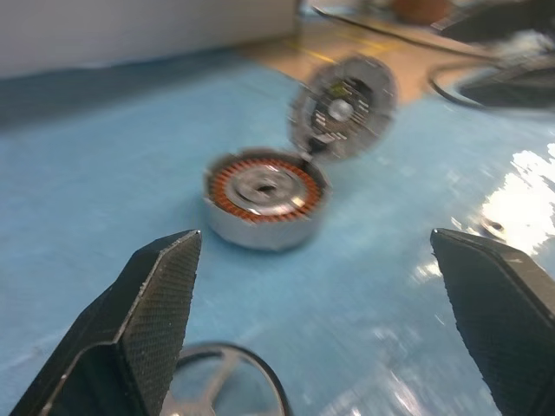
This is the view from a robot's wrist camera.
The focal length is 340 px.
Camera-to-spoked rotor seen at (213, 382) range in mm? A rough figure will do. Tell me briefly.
Maybe 158 mm.
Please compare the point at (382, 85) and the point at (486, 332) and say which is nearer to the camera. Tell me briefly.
The point at (486, 332), by the look of it.
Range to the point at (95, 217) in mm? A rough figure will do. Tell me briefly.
The camera is 259 mm from the point at (95, 217).
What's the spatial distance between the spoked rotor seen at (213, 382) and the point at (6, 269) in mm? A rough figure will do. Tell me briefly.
166 mm or so.
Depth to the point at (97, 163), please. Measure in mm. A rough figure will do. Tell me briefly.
The camera is 312 mm from the point at (97, 163).
